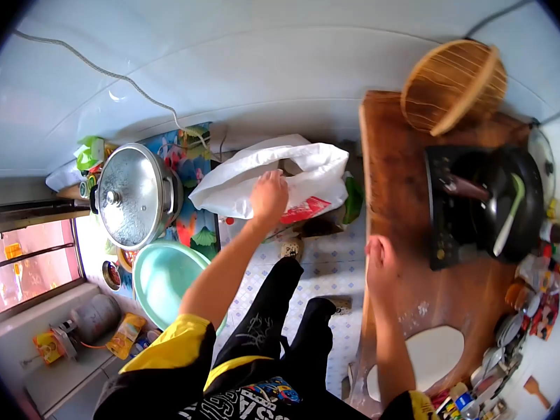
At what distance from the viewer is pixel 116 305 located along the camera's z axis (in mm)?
1392

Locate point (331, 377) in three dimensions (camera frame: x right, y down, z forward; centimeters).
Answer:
(37.9, 125.9, 122.8)

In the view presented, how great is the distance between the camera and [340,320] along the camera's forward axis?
3.767ft

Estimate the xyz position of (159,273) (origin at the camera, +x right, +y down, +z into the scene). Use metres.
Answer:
(-0.448, 0.233, 0.687)

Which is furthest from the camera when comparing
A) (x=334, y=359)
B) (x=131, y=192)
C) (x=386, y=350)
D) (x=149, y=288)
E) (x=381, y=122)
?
(x=334, y=359)

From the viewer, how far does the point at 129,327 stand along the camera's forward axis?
1.23m

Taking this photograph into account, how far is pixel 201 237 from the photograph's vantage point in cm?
69.4

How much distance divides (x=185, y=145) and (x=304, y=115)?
471 mm

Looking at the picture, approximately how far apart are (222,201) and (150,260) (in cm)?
35.3

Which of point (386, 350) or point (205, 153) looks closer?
point (386, 350)

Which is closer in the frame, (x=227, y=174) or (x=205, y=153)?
(x=227, y=174)

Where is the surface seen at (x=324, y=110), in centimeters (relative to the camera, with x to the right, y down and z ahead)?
(17.6, -40.1, 79.2)

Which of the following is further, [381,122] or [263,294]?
[263,294]

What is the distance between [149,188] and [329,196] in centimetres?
49.8

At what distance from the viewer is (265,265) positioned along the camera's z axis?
3.968 feet

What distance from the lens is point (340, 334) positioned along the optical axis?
116.3 centimetres

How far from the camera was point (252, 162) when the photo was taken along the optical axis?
517 mm

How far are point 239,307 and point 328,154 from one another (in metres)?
1.13

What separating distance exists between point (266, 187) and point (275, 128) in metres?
0.51

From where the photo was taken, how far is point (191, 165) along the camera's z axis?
0.68m

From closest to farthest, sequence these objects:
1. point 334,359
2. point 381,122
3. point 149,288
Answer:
1. point 381,122
2. point 149,288
3. point 334,359

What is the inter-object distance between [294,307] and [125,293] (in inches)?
37.62

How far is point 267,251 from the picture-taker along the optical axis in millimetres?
1203
